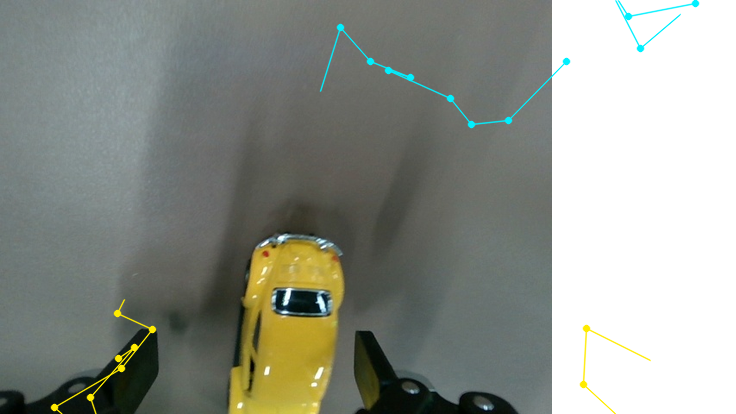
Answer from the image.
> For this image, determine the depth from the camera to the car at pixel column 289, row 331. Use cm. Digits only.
13.4
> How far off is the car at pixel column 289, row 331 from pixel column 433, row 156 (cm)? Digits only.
10.8
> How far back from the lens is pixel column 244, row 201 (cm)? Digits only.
15.5
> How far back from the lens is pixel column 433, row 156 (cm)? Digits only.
16.4
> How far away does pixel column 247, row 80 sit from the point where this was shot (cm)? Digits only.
14.2
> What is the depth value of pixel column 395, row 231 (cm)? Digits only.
17.2
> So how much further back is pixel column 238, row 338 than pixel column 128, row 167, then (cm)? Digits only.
2.9
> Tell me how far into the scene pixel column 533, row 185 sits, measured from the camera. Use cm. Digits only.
17.8
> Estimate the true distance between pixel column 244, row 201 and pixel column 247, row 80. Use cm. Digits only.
5.3
